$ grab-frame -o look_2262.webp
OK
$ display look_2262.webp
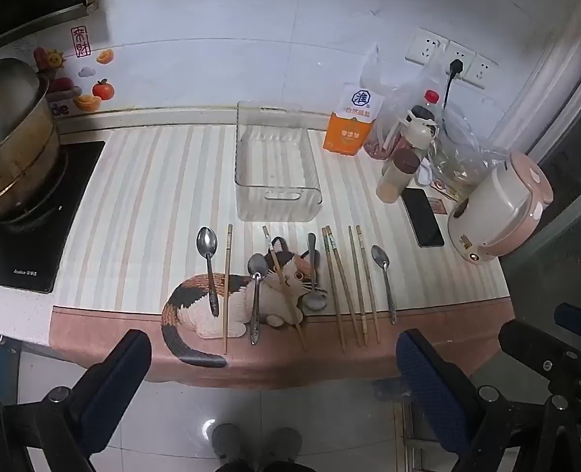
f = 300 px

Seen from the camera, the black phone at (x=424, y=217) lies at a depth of 63.6 cm.
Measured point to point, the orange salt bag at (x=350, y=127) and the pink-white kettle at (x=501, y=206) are 37.6 cm apart.
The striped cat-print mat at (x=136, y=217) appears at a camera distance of 52.2 cm.
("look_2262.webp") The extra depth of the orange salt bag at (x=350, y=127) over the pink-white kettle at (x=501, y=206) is 16.9 cm.
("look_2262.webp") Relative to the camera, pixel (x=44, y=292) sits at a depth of 39.9 cm.
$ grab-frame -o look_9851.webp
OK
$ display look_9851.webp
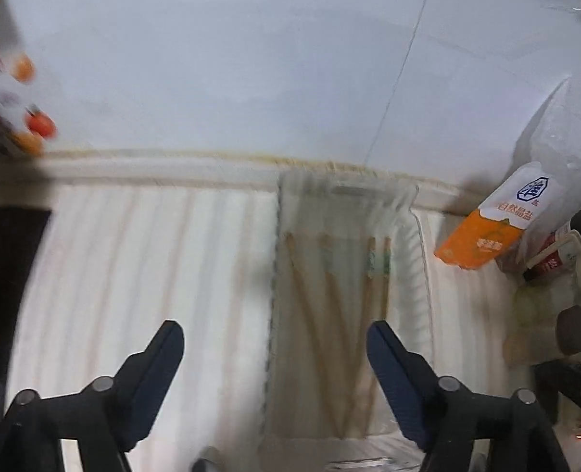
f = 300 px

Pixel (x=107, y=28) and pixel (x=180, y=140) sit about 17.4 cm from each other.
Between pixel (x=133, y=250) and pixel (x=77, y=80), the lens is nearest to pixel (x=77, y=80).
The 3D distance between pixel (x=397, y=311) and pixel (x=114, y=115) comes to 41.6 cm.
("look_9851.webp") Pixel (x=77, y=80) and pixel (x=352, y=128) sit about 32.3 cm from each other.
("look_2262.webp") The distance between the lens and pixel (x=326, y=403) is 110.8 cm.
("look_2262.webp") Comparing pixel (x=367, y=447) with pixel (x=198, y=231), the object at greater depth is pixel (x=367, y=447).
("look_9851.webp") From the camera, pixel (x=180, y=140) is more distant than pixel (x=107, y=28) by 15.0 cm.
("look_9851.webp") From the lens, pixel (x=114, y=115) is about 29.4 cm away.
